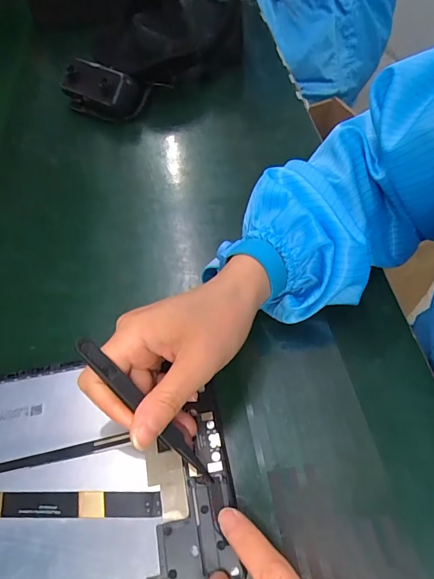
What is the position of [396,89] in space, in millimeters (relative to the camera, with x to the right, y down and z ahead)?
(128, -142, 278)

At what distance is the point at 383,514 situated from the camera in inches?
9.65

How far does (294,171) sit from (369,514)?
0.792 feet

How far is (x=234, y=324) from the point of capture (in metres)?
0.243

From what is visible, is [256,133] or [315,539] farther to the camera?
[256,133]

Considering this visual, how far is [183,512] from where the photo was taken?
0.232 meters

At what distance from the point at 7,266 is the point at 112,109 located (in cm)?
24.8

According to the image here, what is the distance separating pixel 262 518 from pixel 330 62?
89.3 centimetres

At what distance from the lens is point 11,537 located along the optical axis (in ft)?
0.748

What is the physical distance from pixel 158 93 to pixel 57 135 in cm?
15.3

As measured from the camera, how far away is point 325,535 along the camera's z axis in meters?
0.242

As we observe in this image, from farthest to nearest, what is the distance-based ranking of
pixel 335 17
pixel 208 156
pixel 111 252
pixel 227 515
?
pixel 335 17 → pixel 208 156 → pixel 111 252 → pixel 227 515

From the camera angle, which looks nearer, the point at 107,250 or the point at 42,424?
the point at 42,424

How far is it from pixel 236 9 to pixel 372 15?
40.8 cm

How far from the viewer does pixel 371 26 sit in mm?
868

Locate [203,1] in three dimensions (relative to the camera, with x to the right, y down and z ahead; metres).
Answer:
(-0.023, -0.474, 0.642)

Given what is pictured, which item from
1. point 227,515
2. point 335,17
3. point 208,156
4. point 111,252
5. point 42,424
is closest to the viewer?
point 227,515

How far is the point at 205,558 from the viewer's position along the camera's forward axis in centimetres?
21.7

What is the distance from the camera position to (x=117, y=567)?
21.7 centimetres

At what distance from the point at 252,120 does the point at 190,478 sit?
43.3cm

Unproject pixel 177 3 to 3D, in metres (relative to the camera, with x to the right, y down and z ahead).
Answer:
(-0.066, -0.485, 0.662)

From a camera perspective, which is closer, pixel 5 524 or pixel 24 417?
pixel 5 524

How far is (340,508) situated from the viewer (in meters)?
0.249
